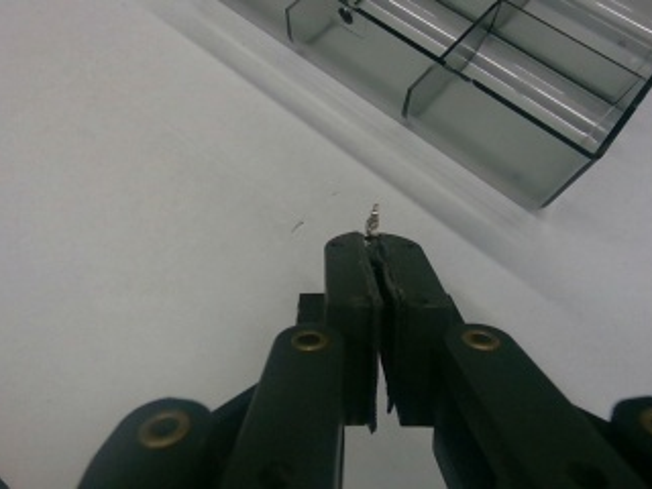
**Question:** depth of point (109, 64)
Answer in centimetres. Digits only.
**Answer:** 19.3

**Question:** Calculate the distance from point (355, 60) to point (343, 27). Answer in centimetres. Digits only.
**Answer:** 1.4

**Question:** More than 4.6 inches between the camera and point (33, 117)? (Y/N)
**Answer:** Y

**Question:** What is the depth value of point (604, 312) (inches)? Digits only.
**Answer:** 6.0

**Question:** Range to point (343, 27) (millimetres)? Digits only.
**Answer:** 157

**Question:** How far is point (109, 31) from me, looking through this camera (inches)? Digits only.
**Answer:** 7.9

